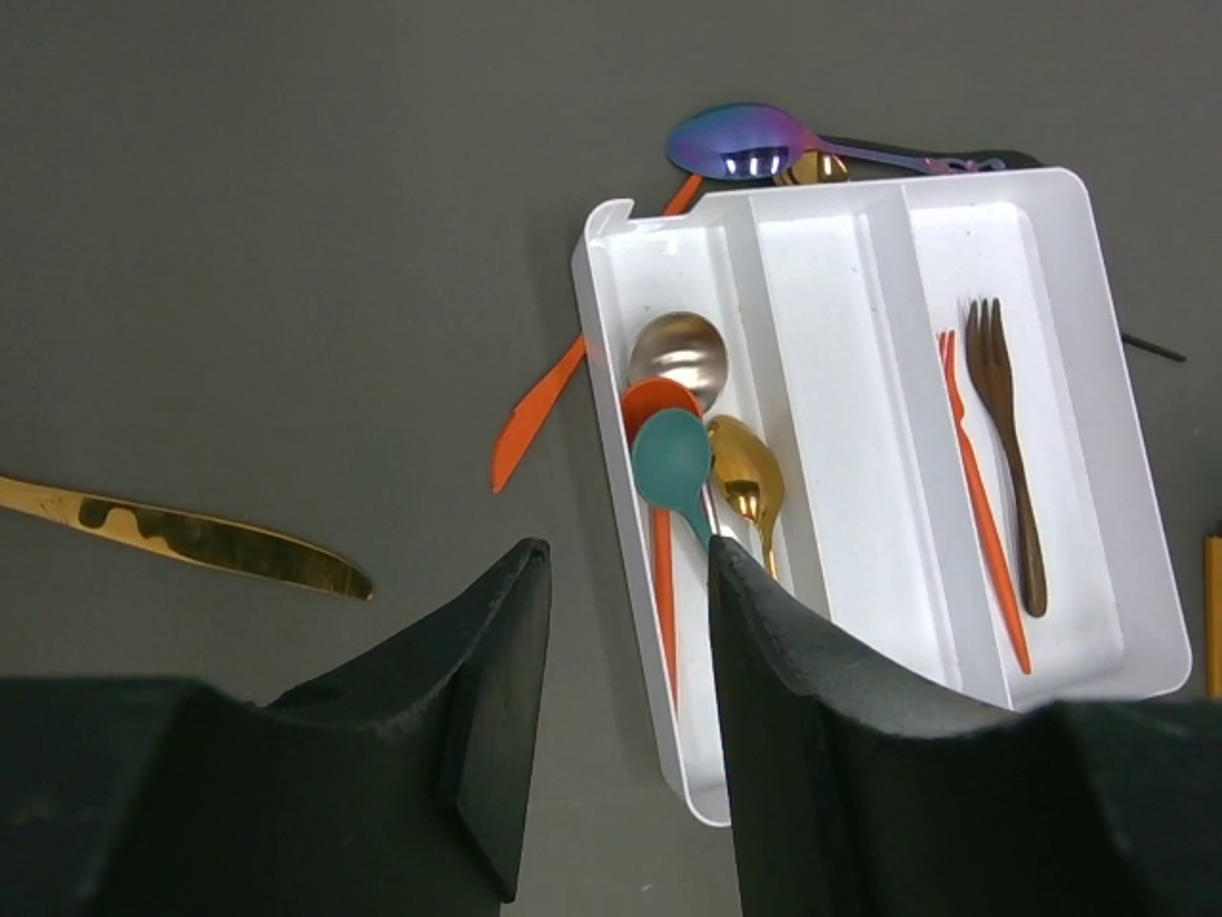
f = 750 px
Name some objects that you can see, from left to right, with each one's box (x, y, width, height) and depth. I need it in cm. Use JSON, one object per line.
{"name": "gold knife", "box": [0, 478, 372, 122], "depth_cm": 30.4}
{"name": "orange spoon", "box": [491, 174, 212, 319], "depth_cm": 34.0}
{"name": "white cutlery tray", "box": [573, 168, 618, 657], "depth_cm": 37.5}
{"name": "orange spoon", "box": [621, 378, 80, 329], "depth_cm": 32.4}
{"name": "silver spoon", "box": [628, 311, 99, 102], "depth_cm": 32.8}
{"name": "teal spoon", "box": [632, 409, 80, 141], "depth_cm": 31.9}
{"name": "purple iridescent spoon", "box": [666, 103, 373, 78], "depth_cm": 37.5}
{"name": "gold spoon", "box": [708, 415, 77, 164], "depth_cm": 34.4}
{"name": "gold spoon", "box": [773, 151, 77, 34], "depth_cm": 37.4}
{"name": "orange fork", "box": [938, 331, 93, 343], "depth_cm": 37.5}
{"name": "brown fork", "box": [964, 298, 84, 319], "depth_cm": 39.0}

